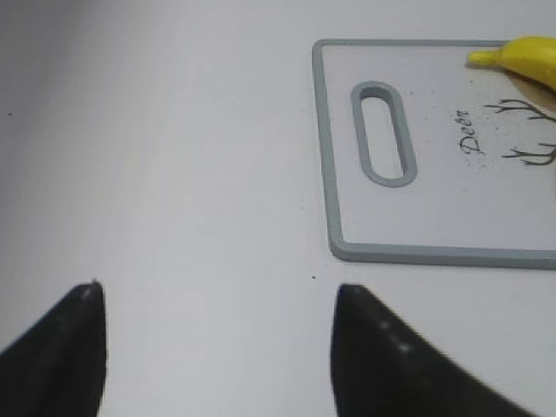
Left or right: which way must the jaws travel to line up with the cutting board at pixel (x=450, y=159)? Right, no doubt.
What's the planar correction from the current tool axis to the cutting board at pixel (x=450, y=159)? It's 178 millimetres right and 68 millimetres down in the gripper's frame.
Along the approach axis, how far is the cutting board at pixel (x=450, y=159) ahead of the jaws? Approximately 308 millimetres.
